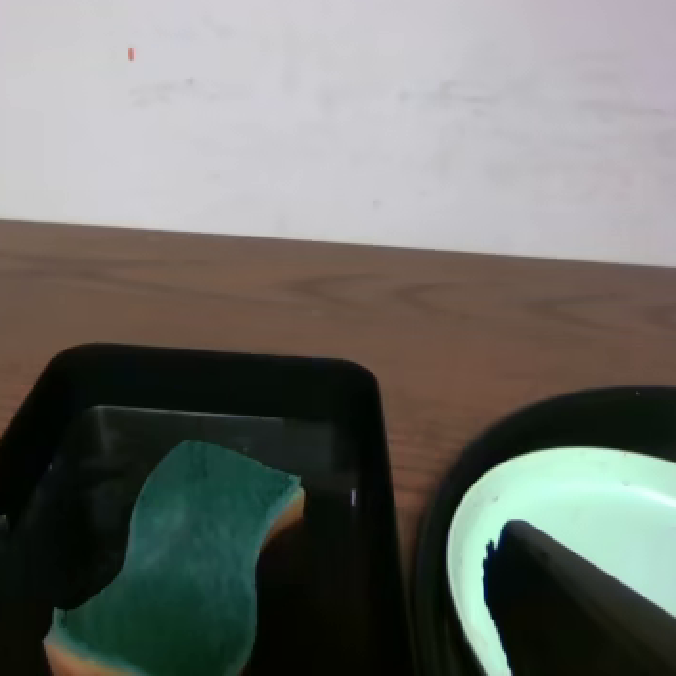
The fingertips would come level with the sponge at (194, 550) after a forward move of 4.7 inches.
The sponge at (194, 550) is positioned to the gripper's left.
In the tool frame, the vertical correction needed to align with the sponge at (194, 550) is 4.8 inches down.
